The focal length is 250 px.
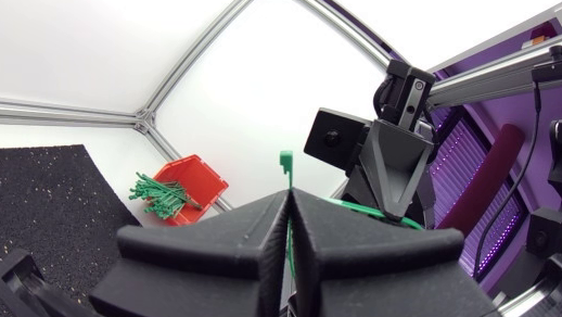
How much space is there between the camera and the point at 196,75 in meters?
0.811

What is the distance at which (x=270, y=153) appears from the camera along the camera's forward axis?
2.691 feet

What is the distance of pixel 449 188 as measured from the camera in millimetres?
2357

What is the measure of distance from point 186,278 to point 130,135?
0.850 metres

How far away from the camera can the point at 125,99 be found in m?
0.685

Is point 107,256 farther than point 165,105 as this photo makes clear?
No

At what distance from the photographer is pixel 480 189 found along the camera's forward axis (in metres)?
1.799

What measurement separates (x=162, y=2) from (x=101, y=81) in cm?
27.8

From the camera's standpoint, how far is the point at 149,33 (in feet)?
1.835

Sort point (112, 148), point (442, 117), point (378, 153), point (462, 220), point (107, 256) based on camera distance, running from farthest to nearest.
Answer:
point (442, 117)
point (462, 220)
point (112, 148)
point (107, 256)
point (378, 153)

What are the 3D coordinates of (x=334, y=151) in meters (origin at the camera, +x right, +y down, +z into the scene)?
(0.048, -0.006, 0.218)

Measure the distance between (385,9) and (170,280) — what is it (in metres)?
0.723

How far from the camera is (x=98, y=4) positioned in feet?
1.122

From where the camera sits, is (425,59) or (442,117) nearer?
(425,59)

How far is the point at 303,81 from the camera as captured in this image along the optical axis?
78.7 centimetres

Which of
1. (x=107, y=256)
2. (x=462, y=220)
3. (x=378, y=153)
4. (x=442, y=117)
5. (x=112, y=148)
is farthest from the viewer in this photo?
(x=442, y=117)

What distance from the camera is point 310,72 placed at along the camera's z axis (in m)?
0.781

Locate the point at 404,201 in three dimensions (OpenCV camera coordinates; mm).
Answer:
(63, 24, 115)

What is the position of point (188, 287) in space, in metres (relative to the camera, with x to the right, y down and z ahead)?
(-0.017, 0.024, 0.039)

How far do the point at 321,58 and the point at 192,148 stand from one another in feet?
1.801

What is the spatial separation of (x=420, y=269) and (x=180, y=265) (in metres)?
0.046

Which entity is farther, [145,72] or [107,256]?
[145,72]

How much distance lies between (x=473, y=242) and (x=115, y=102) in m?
3.646
